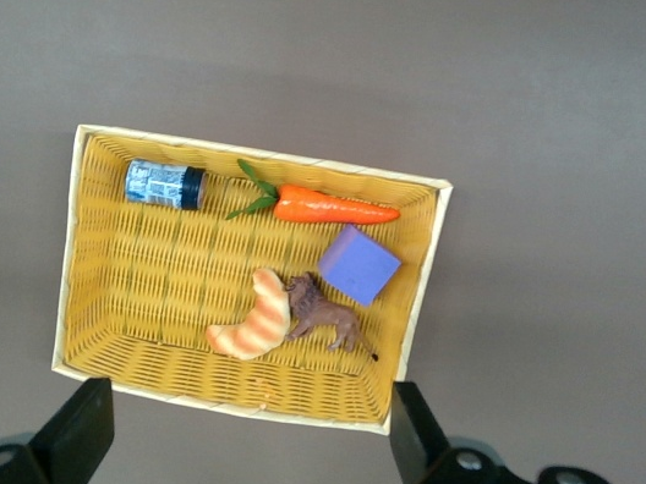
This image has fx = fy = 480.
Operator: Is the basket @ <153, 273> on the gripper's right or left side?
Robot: Left
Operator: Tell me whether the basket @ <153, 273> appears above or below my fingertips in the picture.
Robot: Above
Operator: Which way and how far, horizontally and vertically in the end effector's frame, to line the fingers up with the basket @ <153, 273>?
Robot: Left by 0.146m / down by 0.051m
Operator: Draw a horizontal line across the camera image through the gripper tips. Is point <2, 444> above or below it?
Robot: Below
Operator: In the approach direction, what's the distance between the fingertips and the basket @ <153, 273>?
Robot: 0.399m
